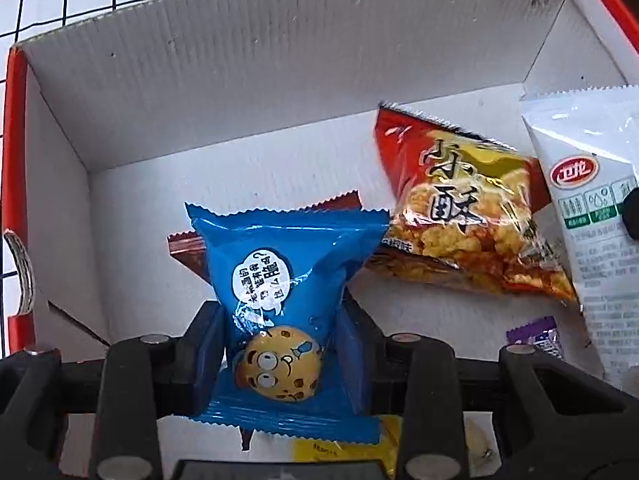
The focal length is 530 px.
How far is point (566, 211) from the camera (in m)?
0.178
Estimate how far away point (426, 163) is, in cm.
21.6
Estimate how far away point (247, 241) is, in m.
0.151
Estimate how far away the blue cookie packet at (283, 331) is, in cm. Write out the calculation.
Physical span ≈ 6.3 cm
Endpoints: (280, 433), (287, 211)
Apparent span = √((287 − 280)² + (433 − 211)²) = 222 px
Depth = focal length × physical span / apparent span = 530 × 6.3 / 222 = 15.0 cm
